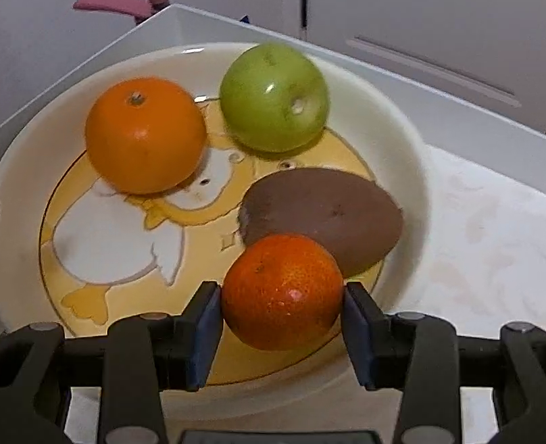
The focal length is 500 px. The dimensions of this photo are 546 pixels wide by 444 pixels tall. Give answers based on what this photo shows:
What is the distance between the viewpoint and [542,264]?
0.705 feet

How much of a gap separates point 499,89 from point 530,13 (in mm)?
229

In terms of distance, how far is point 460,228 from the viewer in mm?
230

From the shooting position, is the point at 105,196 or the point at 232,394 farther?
the point at 105,196

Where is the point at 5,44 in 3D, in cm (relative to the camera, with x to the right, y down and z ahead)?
(-41.1, -26.3, 65.7)

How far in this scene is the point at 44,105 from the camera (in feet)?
0.776

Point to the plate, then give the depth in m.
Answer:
(407, 138), 0.223 m

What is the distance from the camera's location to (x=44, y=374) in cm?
7.5

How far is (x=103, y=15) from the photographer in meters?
0.801

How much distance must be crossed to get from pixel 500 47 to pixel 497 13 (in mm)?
88

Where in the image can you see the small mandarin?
[282,290]

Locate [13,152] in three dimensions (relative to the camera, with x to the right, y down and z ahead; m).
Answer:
(-0.125, -0.031, 0.218)

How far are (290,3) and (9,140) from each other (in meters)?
1.191

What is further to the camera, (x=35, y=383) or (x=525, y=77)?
(x=525, y=77)

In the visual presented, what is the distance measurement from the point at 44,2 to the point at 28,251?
0.640m

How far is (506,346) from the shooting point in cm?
8.6

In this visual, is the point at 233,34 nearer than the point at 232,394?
No

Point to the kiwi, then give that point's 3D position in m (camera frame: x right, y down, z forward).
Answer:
(326, 212), at (0.020, -0.004, 0.188)

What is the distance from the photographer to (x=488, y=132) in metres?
0.231

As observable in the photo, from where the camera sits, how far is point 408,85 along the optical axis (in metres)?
0.240
